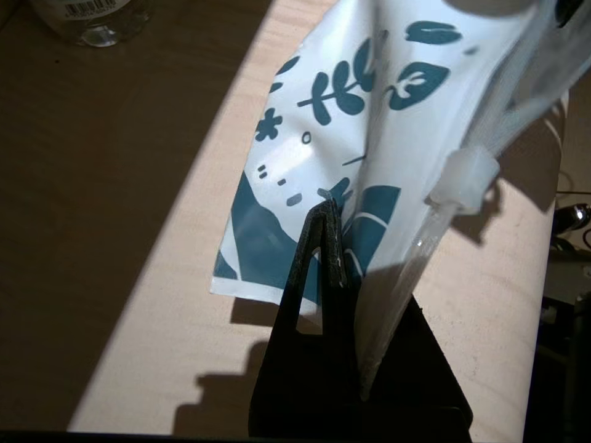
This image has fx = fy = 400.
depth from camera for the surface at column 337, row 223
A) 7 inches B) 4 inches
B) 4 inches
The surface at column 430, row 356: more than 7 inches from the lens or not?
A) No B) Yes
A) No
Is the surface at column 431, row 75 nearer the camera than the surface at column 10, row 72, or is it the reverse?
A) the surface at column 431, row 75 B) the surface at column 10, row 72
A) the surface at column 431, row 75
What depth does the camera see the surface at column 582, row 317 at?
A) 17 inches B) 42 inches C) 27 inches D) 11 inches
A) 17 inches
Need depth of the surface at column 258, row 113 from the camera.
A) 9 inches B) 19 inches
A) 9 inches
